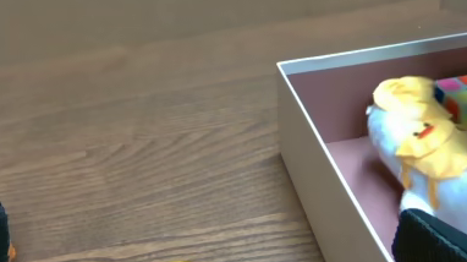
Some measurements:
[request] Would moving the gripper 3.4 inches in its pointing direction leave it still before the multicoloured puzzle cube?
[reply] yes
[request] How far to the left or right of where the gripper is pointing is the multicoloured puzzle cube?
[reply] right by 7.9 inches
